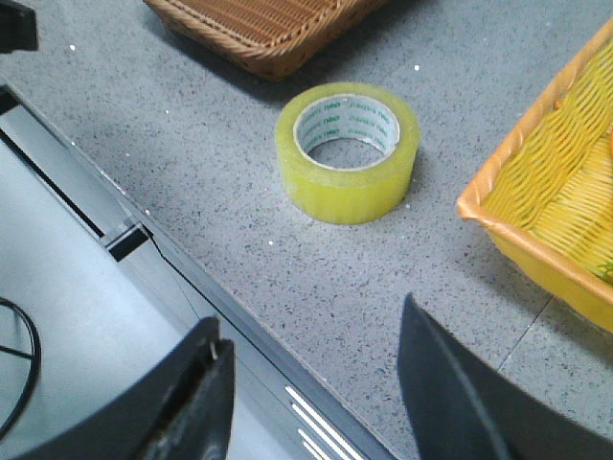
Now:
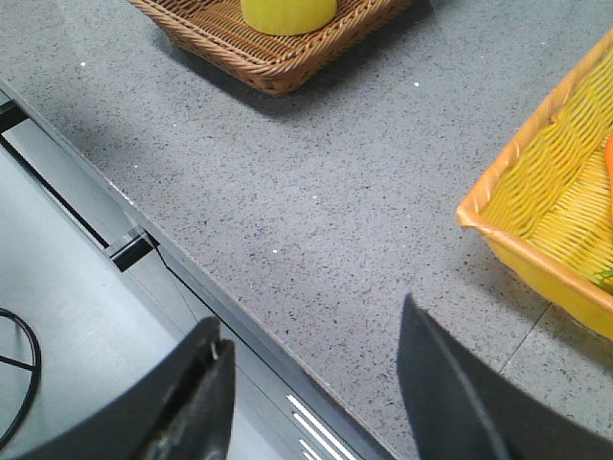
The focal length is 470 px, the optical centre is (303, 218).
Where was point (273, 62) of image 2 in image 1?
[268, 45]
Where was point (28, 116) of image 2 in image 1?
[19, 102]
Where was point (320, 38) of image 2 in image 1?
[316, 19]
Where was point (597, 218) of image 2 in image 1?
[600, 208]
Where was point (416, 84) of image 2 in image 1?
[416, 68]
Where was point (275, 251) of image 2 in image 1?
[271, 243]
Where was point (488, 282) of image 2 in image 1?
[489, 274]
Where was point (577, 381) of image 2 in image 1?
[578, 376]
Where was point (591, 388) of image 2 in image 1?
[593, 383]
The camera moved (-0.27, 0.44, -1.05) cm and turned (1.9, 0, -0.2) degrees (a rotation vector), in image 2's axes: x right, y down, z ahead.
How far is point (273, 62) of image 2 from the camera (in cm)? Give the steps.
In image 1: (268, 45)
Lens distortion: small
Without the rotation = (268, 45) rotated by (-1.9, 0, 0.2) degrees = (269, 62)
Parallax in x = 269 - 273 = -4 px, too small to triangulate
Depth by eye ≈ 41.1 cm
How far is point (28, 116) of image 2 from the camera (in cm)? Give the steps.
In image 1: (19, 102)
Lens distortion: small
Without the rotation = (19, 102) rotated by (-1.9, 0, 0.2) degrees = (22, 117)
Parallax in x = 22 - 28 = -6 px, too small to triangulate
Depth by eye ≈ 53.9 cm
